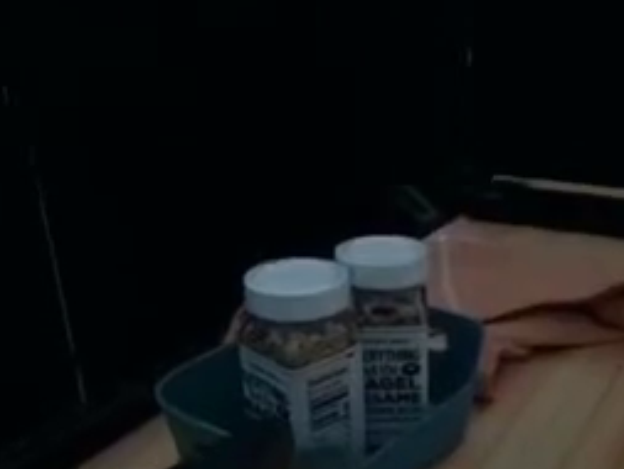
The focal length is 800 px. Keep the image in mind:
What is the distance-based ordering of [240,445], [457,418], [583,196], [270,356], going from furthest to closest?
[583,196]
[457,418]
[270,356]
[240,445]

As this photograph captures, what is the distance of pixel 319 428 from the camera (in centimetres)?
36.0

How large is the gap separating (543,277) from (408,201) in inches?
9.41

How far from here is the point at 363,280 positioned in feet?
1.222

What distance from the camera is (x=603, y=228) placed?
75.1 centimetres

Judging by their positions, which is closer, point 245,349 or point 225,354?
point 245,349

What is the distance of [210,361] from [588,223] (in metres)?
0.487

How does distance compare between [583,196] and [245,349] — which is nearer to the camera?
[245,349]

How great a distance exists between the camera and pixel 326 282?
0.353 m

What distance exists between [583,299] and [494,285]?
2.88 inches

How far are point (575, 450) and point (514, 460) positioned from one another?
34 millimetres

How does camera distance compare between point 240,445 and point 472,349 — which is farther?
point 472,349

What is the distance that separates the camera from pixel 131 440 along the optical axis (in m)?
0.451

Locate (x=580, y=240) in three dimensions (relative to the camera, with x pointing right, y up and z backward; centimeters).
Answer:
(25.4, -0.4, -73.1)

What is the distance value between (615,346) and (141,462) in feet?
0.995

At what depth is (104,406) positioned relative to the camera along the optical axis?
459mm

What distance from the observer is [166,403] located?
364 mm

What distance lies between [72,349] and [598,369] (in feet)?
4.583

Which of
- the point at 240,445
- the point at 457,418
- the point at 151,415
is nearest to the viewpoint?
the point at 240,445

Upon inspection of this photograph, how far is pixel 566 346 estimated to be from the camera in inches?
20.10

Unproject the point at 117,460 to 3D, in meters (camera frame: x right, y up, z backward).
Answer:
(-0.100, -0.118, -0.434)

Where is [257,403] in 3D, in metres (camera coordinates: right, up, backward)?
(-0.024, -0.077, -0.371)

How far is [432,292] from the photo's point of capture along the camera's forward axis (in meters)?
0.568
